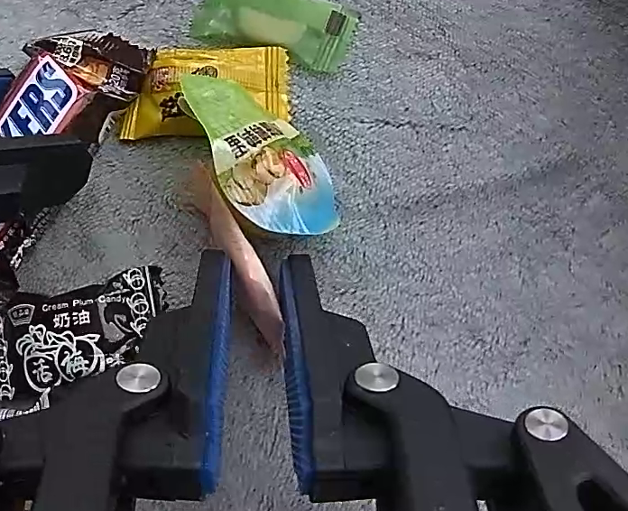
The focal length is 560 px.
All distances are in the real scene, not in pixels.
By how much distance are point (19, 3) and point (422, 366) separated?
168mm

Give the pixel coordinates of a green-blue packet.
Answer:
(268,164)

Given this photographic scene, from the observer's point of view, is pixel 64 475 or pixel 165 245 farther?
pixel 165 245

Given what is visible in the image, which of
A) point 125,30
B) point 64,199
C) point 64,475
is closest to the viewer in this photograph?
point 64,475

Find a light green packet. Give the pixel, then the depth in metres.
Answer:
(272,20), 0.149 metres

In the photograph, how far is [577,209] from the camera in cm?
14.1

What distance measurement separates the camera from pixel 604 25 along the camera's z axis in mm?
157

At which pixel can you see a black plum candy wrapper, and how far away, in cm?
(74, 336), 12.2 cm

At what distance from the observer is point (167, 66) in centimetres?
13.9

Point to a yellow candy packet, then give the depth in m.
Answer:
[167,96], 0.139 m

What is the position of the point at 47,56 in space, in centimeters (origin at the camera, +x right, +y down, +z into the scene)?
(-7.1, -5.1, 12.9)

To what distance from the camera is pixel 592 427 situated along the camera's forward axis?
0.420 feet

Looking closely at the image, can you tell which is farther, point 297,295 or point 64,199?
point 64,199

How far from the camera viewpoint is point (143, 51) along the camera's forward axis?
5.49 inches

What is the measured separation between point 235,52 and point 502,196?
0.08 meters

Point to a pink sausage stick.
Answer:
(250,282)

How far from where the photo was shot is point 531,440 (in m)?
0.07

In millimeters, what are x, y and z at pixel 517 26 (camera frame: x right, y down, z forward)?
(65, -67, 155)

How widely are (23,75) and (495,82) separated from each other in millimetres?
133

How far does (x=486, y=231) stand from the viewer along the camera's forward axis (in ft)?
0.46

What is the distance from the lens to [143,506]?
0.12 meters

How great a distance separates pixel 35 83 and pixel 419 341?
118mm
